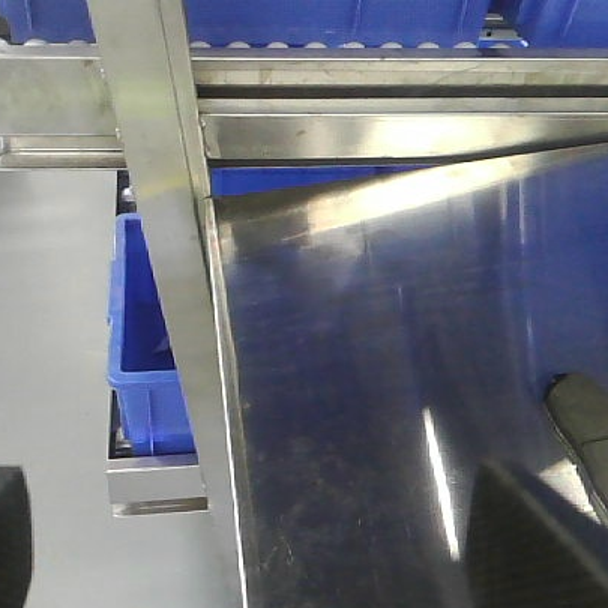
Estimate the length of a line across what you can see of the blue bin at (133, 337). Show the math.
Actual size ~ 28.9 cm
Endpoints: (114, 257), (162, 454)
Size in the image = sqrt((162 - 114)**2 + (454 - 257)**2) = 203 px
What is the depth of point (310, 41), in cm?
69.6
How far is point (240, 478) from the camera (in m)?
0.404
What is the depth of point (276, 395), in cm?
45.1
